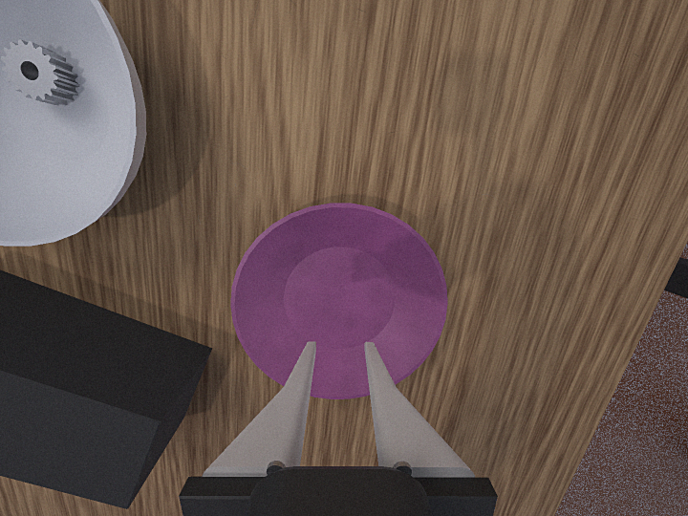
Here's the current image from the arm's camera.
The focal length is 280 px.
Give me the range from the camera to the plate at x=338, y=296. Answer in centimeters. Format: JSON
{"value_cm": 23.0}
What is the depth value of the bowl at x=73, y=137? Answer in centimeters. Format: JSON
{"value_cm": 19.0}
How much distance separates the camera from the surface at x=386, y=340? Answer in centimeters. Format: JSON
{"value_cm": 24.0}
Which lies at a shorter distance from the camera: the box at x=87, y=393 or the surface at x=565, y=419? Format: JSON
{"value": "box at x=87, y=393"}
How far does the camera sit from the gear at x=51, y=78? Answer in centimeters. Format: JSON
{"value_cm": 16.7}
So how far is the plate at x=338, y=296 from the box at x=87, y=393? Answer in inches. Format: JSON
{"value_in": 6.7}
